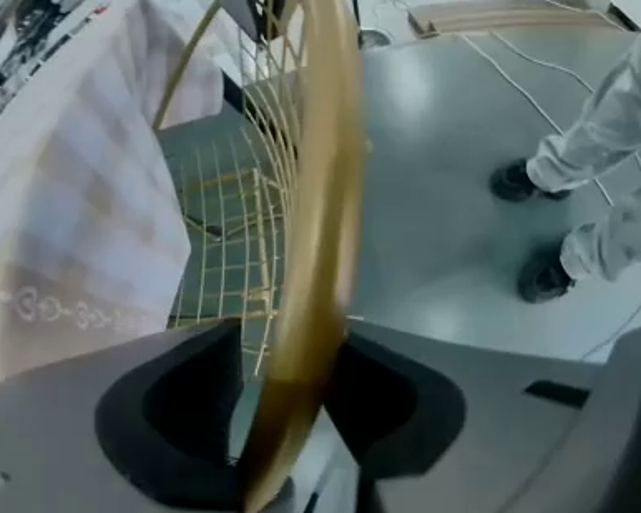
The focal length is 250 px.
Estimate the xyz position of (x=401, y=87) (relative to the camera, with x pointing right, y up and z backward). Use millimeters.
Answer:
(445, 832, -1078)

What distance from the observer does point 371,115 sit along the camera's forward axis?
1088 mm

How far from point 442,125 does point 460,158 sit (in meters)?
0.185

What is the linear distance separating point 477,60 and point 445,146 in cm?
63.4

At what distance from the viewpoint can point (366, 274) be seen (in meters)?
1.006

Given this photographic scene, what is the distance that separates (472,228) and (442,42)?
1093 millimetres

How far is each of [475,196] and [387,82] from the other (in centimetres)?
72.2

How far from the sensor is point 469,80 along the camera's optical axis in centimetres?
101.4

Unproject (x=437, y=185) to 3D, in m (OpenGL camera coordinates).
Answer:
(0.498, 0.280, -0.995)

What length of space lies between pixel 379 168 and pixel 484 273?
59.8 cm

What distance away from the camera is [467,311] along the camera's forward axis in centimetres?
92.2

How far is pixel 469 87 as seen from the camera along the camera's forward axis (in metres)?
1.009

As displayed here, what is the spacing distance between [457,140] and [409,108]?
0.898 ft

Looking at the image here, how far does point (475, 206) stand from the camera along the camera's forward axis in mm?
957

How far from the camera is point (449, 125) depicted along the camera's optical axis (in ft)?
3.320

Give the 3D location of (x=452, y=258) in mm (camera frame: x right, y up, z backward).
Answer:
(511, -20, -954)

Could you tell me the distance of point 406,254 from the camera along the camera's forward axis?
0.989 meters

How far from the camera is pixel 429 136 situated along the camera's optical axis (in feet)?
3.361
